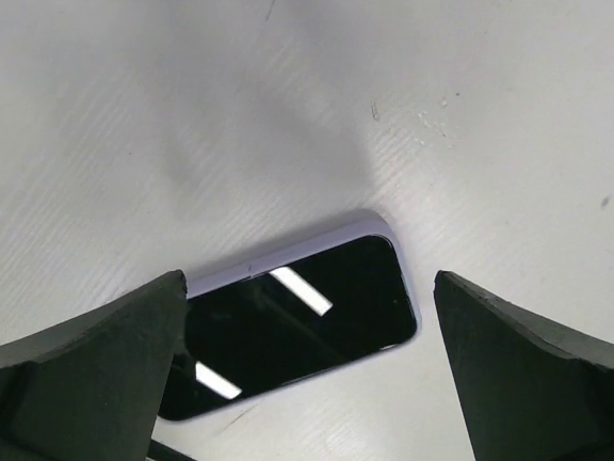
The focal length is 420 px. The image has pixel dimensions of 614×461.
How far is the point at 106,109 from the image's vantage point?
16.3cm

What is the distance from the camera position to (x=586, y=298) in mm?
229

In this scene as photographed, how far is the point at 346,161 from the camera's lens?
0.181 metres

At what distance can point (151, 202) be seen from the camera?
0.182 m

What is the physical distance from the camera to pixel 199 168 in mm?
177

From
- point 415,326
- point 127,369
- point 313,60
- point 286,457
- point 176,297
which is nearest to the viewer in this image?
point 127,369

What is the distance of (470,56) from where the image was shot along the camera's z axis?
0.166m

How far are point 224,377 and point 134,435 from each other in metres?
0.113

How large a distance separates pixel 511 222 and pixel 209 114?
14.9 centimetres

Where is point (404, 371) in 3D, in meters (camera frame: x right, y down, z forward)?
(0.057, 0.082, 0.241)

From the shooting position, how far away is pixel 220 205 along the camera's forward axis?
185 millimetres

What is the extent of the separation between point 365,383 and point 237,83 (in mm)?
177

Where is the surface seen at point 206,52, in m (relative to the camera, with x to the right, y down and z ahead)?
(-0.038, -0.067, 0.157)

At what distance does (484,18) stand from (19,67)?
17.7cm

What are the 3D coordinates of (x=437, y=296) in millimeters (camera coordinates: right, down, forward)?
(46, 23, 146)

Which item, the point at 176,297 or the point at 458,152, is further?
the point at 458,152

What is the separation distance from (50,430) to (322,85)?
14.1cm

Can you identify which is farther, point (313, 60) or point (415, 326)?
point (415, 326)

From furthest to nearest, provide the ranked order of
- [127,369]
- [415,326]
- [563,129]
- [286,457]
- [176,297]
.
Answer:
[286,457] > [415,326] > [563,129] > [176,297] > [127,369]

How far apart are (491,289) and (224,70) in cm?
17.0

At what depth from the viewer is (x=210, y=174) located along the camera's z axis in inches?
7.03

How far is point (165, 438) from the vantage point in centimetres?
24.8
